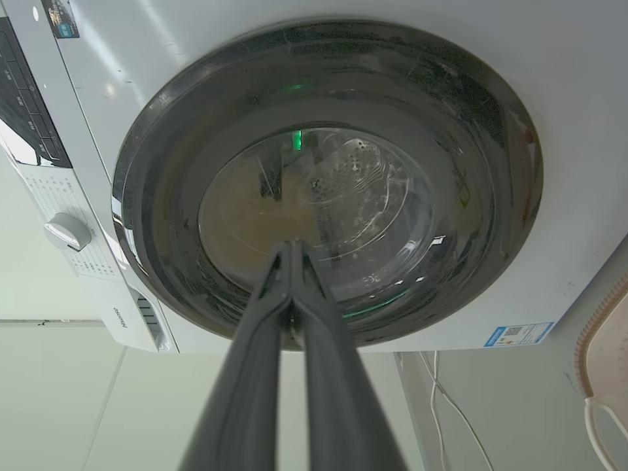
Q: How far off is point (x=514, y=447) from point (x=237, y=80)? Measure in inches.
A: About 37.5 in apart.
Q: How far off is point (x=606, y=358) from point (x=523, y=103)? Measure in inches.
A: About 13.3 in apart.
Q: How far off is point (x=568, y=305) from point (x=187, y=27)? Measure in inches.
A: About 27.1 in apart.
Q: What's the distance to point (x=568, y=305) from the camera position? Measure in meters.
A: I'd estimate 0.572 m.
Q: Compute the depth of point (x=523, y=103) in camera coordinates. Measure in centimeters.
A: Somewhere near 34.7 cm.
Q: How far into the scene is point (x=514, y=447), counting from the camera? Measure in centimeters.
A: Estimated at 76.6 cm.
